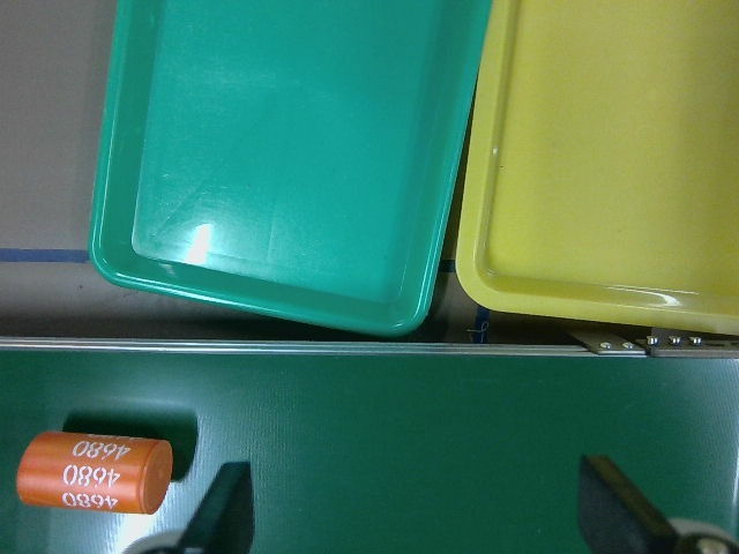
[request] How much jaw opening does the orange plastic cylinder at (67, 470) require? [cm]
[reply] 4.3 centimetres
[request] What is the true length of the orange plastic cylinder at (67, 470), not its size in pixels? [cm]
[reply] 8.9 centimetres
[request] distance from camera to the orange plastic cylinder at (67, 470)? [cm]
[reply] 32.6 centimetres
